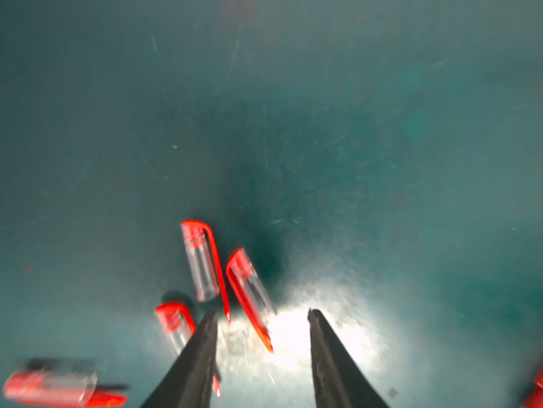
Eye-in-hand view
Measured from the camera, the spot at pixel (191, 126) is 10.9 cm away.
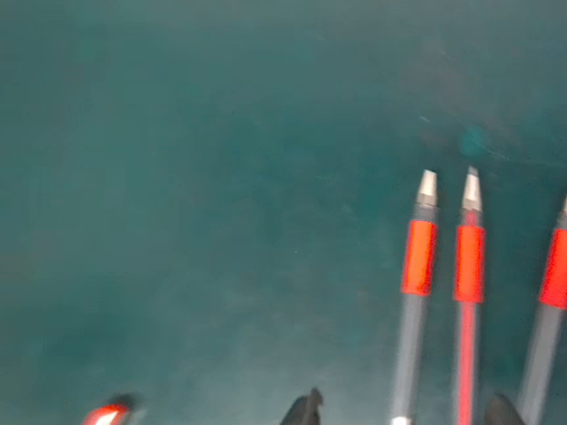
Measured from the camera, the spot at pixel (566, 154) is 17.8 cm away.
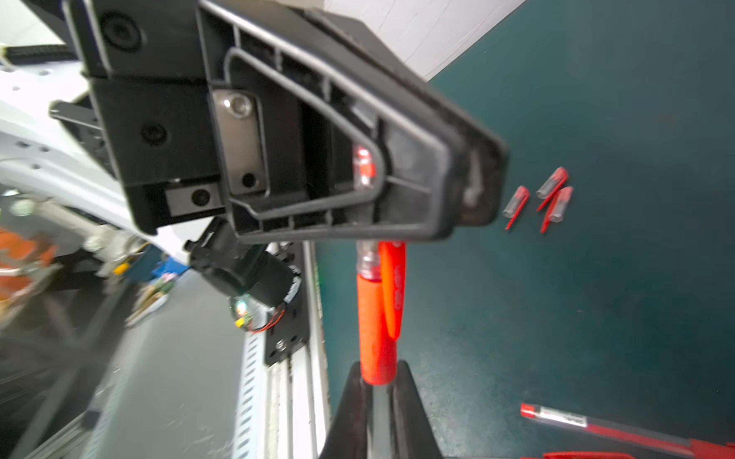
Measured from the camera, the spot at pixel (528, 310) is 23.7 cm away.
